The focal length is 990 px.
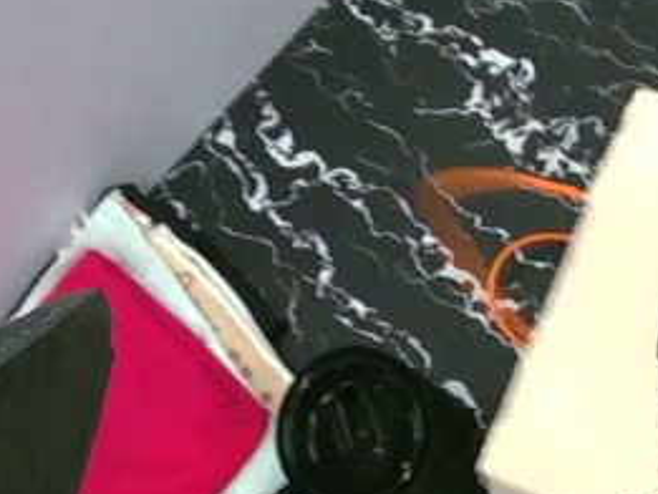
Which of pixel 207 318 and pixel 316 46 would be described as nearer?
pixel 207 318

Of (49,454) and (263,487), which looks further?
(263,487)

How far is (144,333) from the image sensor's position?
683 millimetres

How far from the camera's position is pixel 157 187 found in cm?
82.1

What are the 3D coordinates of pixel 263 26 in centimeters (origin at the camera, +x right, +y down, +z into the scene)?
(-5.2, -17.8, 78.9)

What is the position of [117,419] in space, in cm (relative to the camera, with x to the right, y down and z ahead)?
(-13.8, 11.3, 66.3)

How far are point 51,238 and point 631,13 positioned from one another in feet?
1.557

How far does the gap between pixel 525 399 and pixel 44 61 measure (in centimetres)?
43.8

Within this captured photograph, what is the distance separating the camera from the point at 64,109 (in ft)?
2.417

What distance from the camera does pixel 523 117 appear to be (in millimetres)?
654

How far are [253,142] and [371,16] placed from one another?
13.7 cm

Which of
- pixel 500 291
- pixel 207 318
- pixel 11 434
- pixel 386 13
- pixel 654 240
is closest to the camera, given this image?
pixel 11 434

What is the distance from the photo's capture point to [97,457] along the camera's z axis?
0.658m

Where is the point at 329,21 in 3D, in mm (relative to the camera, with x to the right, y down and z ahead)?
(1, -184, 793)

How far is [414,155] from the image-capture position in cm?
69.1

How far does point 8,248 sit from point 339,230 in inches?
10.52

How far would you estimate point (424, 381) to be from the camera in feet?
1.738

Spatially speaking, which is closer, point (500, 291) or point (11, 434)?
point (11, 434)

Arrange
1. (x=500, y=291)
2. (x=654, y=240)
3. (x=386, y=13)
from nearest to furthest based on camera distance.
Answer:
1. (x=654, y=240)
2. (x=500, y=291)
3. (x=386, y=13)

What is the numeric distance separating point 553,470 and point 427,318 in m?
0.217

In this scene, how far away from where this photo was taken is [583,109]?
632mm

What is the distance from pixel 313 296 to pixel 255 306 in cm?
4.9

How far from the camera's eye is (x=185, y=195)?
2.630 feet
